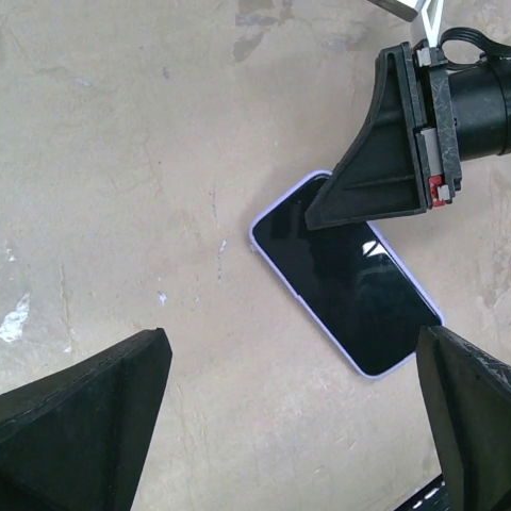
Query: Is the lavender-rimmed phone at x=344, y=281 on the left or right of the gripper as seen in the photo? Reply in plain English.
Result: Looks like right.
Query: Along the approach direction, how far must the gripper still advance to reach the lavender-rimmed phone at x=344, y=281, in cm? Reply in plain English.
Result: Approximately 13.6 cm.
